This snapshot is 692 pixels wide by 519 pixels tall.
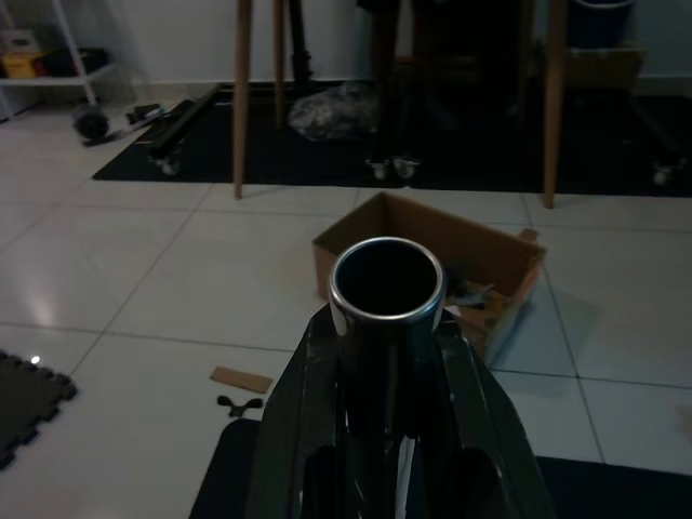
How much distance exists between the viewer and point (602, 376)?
88.6 cm

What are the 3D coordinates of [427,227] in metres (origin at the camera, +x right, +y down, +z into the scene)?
(0.199, -0.080, 1.108)

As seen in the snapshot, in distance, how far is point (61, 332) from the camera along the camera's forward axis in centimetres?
106.9

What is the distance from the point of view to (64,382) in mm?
947

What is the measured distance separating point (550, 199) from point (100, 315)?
1317mm

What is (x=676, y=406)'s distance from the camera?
2.720ft

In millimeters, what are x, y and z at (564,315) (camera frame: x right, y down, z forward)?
(502, 130, 1013)

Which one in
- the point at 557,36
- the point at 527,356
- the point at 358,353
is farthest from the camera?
the point at 557,36

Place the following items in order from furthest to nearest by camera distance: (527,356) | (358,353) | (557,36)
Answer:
(557,36), (527,356), (358,353)

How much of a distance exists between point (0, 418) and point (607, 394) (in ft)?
4.002

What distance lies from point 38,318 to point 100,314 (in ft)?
0.524

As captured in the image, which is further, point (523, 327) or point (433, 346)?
point (523, 327)

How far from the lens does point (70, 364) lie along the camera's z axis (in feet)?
3.260

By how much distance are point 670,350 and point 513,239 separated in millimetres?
400

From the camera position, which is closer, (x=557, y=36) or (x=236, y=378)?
(x=236, y=378)

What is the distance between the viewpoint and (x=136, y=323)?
1.080 m

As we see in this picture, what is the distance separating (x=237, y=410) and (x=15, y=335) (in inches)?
25.04

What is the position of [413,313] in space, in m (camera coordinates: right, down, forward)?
(0.010, 0.008, 0.067)

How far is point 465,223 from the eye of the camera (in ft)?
3.366

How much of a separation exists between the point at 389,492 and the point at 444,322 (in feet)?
0.110

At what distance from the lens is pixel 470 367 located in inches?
3.16

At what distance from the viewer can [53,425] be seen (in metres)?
0.885

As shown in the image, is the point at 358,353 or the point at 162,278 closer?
the point at 358,353
